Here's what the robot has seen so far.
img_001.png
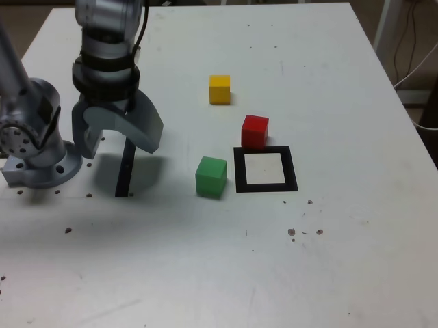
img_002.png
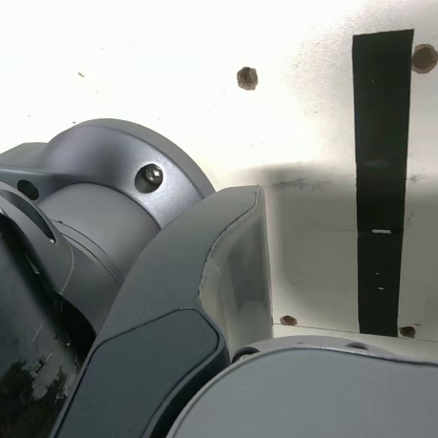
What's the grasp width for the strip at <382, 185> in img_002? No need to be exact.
About 2 cm.
